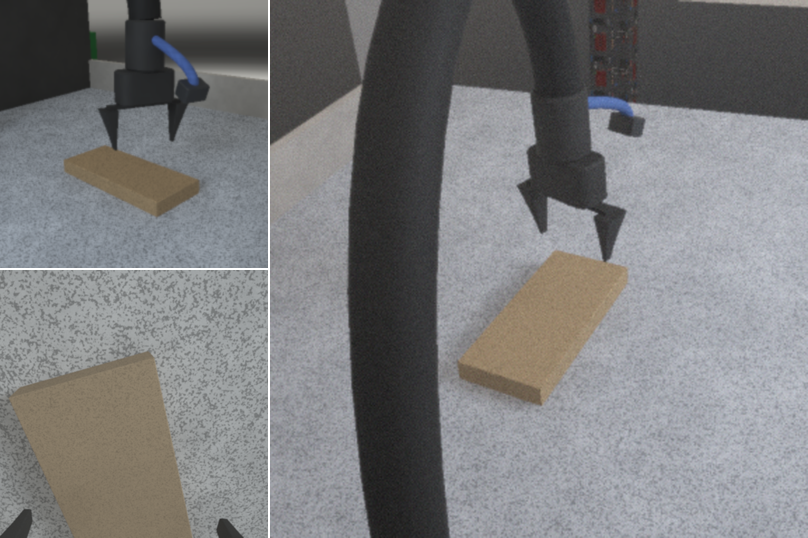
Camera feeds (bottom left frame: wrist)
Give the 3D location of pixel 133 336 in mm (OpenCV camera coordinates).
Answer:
(-1, -51, 187)

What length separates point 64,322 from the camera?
0.177 m

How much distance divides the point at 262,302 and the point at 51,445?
19.1 cm

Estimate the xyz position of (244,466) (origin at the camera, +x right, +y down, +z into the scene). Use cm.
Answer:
(10.5, 6.0, 24.4)

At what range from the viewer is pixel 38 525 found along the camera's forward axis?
247 millimetres

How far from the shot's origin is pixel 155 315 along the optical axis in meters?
0.183

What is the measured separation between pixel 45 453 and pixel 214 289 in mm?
175

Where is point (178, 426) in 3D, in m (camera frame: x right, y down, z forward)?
(0.039, 0.019, 0.220)

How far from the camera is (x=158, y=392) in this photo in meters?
0.177

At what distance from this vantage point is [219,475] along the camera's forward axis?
0.806 feet

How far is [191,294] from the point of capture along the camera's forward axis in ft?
0.592

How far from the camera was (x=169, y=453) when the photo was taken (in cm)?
19.8

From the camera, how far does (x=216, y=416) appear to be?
221mm

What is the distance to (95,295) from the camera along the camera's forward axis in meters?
0.173
